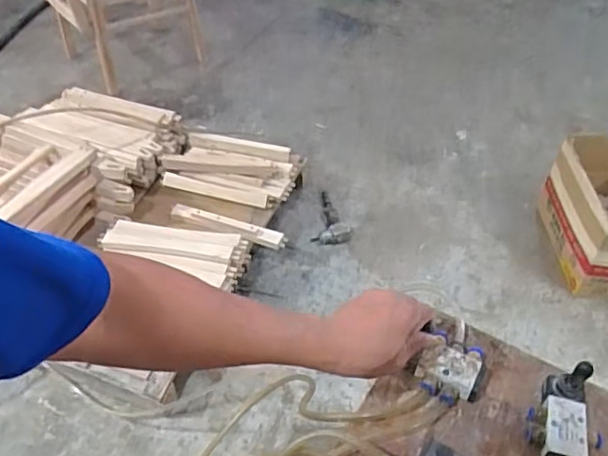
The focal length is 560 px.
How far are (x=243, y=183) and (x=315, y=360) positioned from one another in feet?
4.95

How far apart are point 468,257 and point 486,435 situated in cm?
131.3

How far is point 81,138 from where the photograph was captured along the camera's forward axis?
217.1cm

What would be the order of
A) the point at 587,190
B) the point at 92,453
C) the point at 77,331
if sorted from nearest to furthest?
1. the point at 77,331
2. the point at 92,453
3. the point at 587,190

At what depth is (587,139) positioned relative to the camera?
1779 millimetres

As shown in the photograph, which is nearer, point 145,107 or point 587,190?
point 587,190

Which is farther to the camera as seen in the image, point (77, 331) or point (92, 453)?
point (92, 453)

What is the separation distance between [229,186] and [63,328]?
166.0 cm

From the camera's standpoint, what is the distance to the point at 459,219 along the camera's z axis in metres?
1.98

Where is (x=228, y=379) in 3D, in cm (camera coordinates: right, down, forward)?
(-20.8, 42.2, 157.0)

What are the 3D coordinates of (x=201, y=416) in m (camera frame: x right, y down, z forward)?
(-0.271, 0.500, 1.504)

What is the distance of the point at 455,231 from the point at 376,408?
1.39m

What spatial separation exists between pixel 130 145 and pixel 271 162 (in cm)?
53.2

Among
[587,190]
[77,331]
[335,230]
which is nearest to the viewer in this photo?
[77,331]

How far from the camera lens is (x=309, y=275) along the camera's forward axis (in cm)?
183.9

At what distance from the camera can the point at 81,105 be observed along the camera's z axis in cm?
223.0

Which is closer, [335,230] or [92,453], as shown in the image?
[92,453]

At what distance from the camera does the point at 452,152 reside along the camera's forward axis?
2.21 metres

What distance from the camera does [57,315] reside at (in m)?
0.34

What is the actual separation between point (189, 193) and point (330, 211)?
0.51 meters

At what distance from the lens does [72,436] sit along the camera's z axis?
4.846 ft

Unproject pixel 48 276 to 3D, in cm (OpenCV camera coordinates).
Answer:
(-15.0, 2.8, 33.8)

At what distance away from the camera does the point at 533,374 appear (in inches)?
25.81
